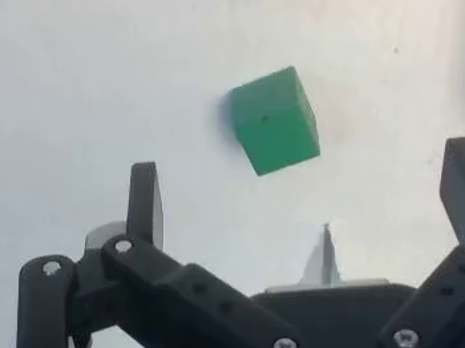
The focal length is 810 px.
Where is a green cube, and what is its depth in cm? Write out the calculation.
Position in the image: (277, 120)
Endpoints: (257, 78), (289, 165)
Size in the image = √((289 − 257)² + (165 − 78)²) = 93 px
True size ≈ 6.9 cm
Distance = focal length × true size / size in the image = 810 × 6.9 / 93 = 60.1 cm
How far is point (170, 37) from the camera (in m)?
0.576
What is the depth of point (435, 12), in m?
0.560
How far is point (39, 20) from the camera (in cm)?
56.8
